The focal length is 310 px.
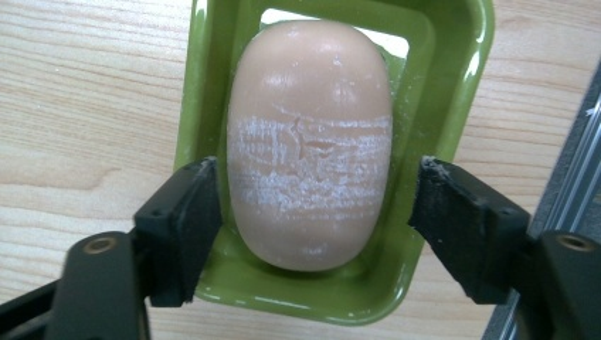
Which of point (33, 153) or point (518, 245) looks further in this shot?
point (33, 153)

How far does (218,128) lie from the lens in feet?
0.382

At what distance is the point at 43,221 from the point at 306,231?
13.9cm

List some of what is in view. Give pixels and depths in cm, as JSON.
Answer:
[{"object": "green soap dish", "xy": [454, 85], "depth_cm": 9.7}]

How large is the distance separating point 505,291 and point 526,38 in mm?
109

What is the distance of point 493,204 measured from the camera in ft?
0.219

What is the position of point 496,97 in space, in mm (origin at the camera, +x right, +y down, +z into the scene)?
(84, -31, 130)

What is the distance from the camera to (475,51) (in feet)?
0.298

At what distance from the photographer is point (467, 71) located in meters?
0.093

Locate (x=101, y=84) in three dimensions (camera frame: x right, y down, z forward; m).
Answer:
(-0.083, -0.036, 0.127)

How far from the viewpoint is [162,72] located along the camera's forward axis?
0.125 m

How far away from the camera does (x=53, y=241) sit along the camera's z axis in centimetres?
14.7

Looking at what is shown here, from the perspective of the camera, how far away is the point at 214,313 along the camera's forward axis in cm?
16.1

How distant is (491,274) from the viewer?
6.6 centimetres

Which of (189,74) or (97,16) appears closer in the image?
(189,74)

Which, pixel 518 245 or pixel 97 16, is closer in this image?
pixel 518 245

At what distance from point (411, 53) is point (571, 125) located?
0.084 m

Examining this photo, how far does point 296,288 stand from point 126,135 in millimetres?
96
